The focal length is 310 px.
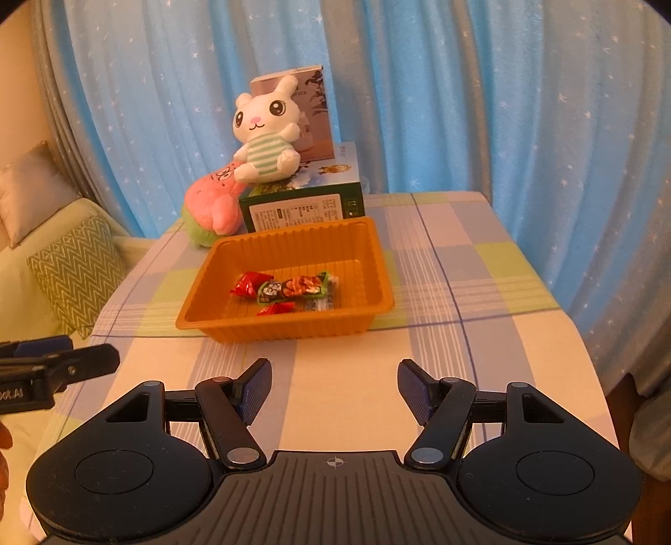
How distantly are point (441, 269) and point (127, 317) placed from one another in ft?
1.831

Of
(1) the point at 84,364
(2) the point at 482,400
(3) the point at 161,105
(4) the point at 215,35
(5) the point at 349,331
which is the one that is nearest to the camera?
(2) the point at 482,400

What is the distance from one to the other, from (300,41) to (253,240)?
533mm

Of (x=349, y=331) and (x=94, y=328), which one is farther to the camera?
(x=94, y=328)

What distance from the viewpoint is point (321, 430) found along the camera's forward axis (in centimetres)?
31.3

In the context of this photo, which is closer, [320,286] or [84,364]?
[84,364]

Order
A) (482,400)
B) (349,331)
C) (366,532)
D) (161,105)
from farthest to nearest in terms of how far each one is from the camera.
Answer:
(161,105) > (349,331) > (482,400) > (366,532)

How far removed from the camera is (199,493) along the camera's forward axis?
4.4 centimetres

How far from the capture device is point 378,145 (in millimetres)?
658

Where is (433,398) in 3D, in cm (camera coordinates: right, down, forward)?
(3.1, 3.4, 9.3)

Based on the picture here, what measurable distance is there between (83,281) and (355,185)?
113.5 centimetres

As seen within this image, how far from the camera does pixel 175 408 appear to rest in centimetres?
8.0

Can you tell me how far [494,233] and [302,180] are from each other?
361 mm

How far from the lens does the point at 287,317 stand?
0.347m

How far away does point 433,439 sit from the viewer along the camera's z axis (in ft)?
0.205

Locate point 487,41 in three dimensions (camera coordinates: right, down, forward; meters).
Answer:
(0.326, -0.532, 0.454)

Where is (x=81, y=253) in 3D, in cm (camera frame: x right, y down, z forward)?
(-100.4, -14.7, 93.9)

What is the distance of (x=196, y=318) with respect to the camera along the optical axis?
393 mm

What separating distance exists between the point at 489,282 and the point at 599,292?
70.8cm

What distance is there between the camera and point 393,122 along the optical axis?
0.669 m

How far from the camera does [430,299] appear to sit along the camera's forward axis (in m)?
0.429

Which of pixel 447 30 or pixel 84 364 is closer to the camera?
pixel 84 364

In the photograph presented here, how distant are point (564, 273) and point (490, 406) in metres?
0.920
